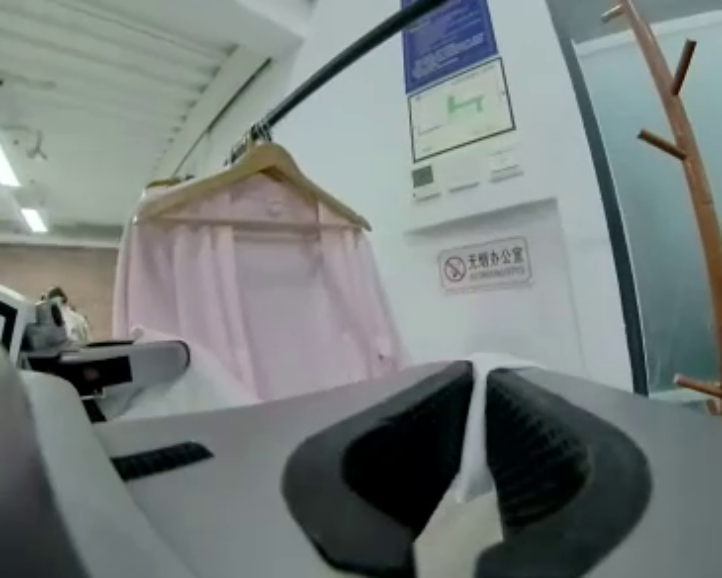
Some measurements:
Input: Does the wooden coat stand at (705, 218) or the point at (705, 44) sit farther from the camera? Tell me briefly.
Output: the point at (705, 44)
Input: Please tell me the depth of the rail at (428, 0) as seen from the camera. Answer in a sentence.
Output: The rail at (428, 0) sits about 0.255 m away.
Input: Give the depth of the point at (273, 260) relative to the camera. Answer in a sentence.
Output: That's 0.554 m.
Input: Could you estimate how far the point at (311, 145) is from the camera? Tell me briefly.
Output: Looks like 1.111 m.
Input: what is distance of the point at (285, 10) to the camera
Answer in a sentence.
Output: I'd say 1.099 m.
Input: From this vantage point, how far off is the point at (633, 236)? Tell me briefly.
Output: Somewhere near 0.623 m.
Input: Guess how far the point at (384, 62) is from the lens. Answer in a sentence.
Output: That's 0.799 m.
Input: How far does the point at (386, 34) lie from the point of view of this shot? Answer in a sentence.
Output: I'd estimate 0.317 m.
